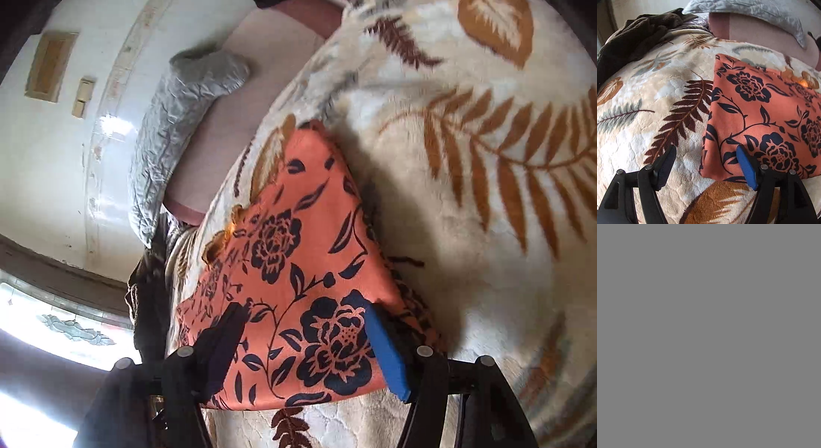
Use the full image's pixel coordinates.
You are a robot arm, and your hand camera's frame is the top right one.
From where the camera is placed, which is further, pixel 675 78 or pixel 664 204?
pixel 675 78

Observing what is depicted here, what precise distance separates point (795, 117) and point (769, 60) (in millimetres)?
261

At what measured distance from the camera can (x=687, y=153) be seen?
0.127 metres

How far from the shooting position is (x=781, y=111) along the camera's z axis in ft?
0.469

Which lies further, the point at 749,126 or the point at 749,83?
the point at 749,83

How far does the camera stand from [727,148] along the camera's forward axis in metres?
0.114

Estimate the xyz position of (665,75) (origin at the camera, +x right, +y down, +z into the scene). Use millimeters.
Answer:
(-84, -72, 186)

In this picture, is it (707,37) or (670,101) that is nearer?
(670,101)

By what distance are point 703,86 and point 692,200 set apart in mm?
188

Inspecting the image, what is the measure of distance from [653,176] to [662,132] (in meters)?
0.083

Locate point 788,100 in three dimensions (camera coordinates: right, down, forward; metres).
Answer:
(0.141, -0.022, 0.148)

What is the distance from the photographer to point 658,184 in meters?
0.057

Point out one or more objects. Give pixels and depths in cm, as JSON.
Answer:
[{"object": "folded orange garment", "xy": [766, 110], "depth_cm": 14.3}]

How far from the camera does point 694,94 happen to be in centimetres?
18.5

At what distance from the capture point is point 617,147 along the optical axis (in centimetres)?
12.1

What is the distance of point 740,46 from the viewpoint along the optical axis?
1.134ft

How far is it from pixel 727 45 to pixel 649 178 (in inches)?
16.95

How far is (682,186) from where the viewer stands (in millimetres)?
102
